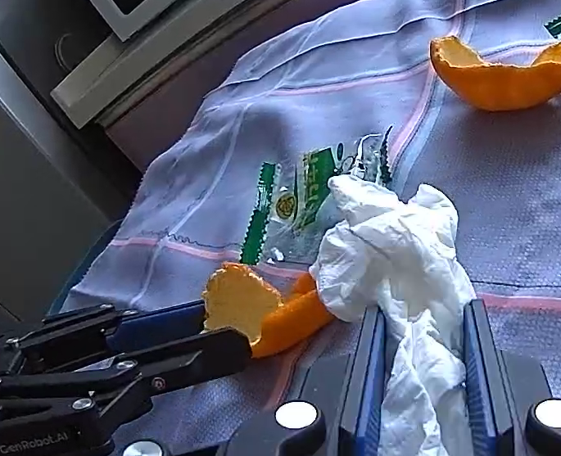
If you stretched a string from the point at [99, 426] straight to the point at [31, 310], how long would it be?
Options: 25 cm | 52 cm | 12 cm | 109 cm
109 cm

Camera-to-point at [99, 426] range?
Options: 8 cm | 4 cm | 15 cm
15 cm

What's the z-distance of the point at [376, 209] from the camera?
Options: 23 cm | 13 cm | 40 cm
13 cm

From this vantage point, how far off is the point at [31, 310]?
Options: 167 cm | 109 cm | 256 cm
109 cm

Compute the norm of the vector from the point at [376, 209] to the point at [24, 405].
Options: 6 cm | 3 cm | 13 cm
13 cm

